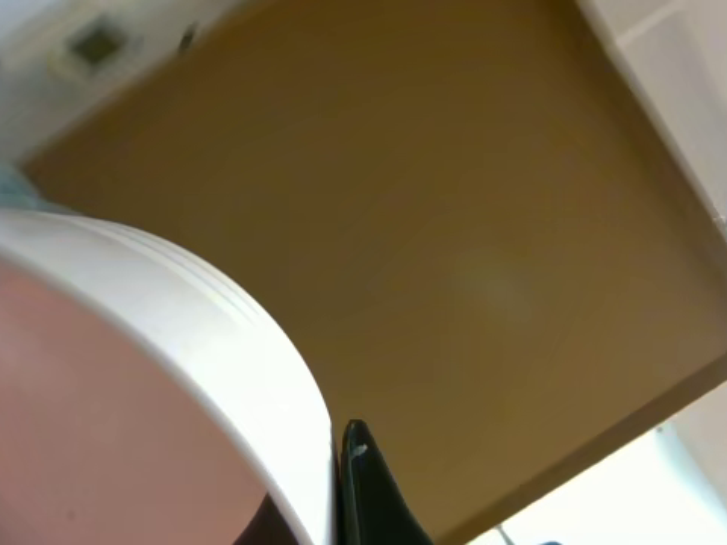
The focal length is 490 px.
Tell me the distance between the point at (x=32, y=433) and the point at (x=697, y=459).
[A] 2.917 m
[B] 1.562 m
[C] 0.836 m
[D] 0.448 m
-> [A]
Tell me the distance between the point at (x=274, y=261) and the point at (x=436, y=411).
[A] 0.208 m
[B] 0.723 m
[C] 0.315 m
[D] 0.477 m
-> [C]
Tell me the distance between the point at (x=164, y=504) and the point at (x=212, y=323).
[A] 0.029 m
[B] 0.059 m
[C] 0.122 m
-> [B]
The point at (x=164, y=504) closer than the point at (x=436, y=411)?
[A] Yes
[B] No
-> [A]
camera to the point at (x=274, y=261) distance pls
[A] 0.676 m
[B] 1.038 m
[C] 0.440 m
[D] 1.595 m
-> [A]
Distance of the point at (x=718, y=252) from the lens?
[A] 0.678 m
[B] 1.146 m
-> [A]
